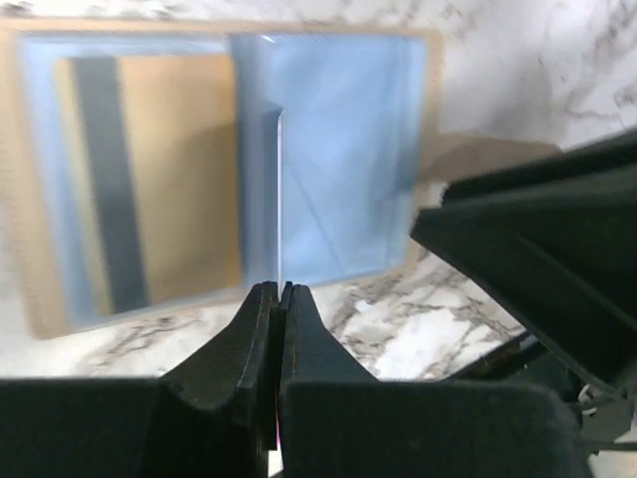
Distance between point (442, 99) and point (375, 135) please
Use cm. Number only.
3.5
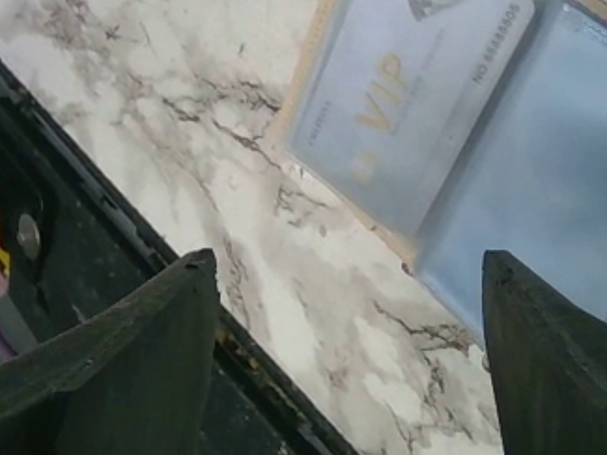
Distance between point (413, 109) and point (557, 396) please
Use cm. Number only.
14.6
